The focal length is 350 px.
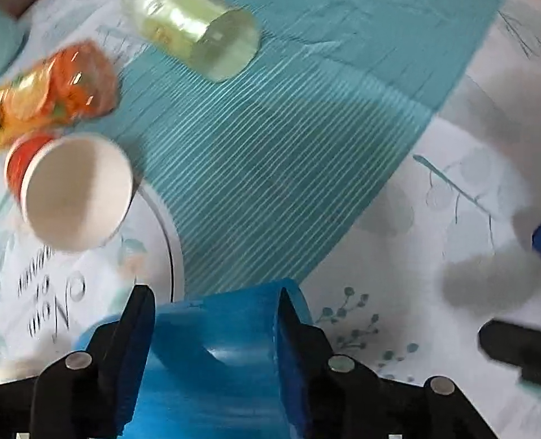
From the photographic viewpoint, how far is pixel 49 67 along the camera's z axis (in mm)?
196

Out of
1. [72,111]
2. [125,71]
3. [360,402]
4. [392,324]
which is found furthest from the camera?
[125,71]

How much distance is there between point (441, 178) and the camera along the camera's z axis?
0.183m

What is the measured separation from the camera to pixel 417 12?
0.233 meters

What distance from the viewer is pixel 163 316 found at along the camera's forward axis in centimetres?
12.0

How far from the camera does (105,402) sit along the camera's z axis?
63 mm

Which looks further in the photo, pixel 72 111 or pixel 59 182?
pixel 72 111

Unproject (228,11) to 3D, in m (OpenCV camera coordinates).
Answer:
(-0.021, -0.131, 0.190)

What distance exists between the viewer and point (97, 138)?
169 millimetres

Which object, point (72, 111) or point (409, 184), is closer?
point (409, 184)

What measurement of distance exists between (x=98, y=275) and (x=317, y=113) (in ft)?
0.560

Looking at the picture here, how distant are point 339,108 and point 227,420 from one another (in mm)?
184

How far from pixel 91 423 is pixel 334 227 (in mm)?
149

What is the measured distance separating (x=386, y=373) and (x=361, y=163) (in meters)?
0.114

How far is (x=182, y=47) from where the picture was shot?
202 mm

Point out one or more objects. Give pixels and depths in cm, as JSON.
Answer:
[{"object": "printed round mat", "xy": [72, 295], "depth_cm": 19.2}]

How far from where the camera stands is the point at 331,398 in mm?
74

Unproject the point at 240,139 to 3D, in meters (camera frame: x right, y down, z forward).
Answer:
(-0.018, -0.050, 0.214)
